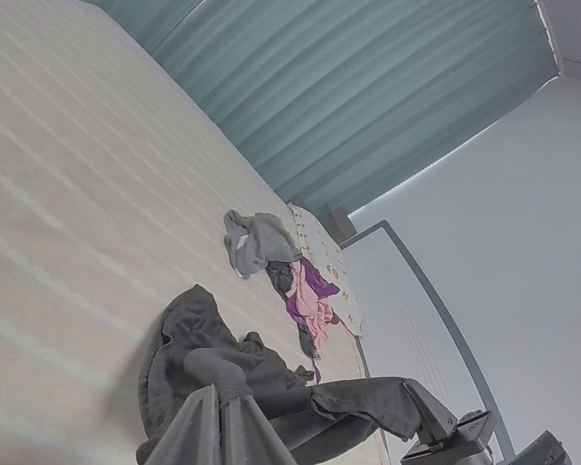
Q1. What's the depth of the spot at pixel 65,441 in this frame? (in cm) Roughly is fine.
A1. 14 centimetres

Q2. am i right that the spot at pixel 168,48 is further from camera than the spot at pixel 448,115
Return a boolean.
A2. False

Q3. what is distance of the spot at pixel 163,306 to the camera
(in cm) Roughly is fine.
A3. 36 centimetres

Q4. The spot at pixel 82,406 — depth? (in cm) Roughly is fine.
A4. 18 centimetres

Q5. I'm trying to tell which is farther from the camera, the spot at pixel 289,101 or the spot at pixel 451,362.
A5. The spot at pixel 289,101

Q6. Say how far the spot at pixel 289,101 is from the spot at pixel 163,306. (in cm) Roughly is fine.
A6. 157 centimetres

